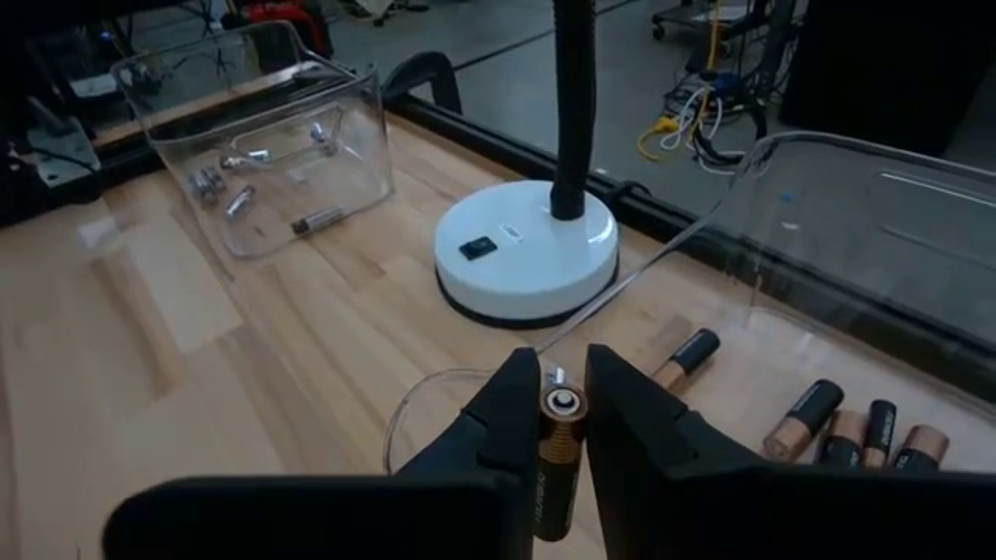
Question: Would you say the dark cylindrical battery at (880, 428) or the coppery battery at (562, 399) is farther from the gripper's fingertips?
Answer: The dark cylindrical battery.

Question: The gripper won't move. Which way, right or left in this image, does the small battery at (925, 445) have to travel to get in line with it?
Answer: Left.

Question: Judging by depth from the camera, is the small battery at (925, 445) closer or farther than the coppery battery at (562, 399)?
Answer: Farther.

